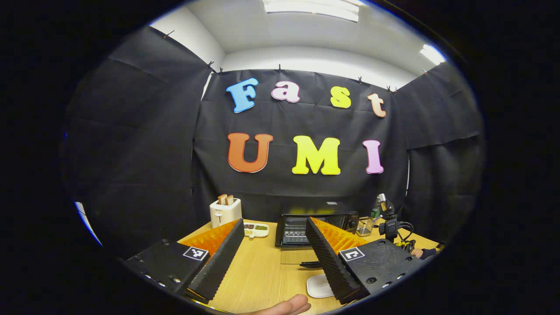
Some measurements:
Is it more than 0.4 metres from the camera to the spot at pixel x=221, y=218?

Yes

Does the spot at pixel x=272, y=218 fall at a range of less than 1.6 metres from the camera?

Yes

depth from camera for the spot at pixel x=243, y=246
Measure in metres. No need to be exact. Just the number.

0.46

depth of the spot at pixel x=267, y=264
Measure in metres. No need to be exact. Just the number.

0.35

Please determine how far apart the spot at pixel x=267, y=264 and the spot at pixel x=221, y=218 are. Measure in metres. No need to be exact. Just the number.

0.30

